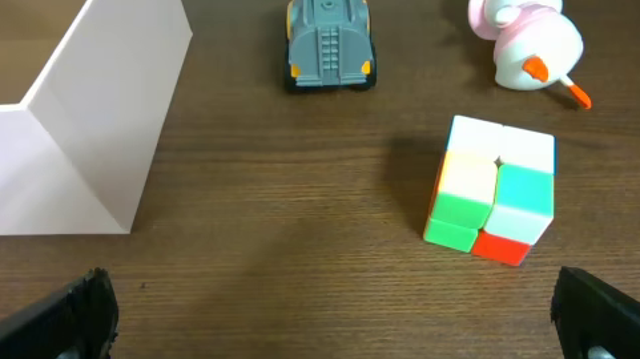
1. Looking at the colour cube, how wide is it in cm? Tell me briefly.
I'd estimate 5.0 centimeters.
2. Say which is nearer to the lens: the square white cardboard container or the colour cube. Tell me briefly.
The colour cube is closest.
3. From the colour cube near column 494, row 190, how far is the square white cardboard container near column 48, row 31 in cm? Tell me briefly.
They're about 36.4 centimeters apart.
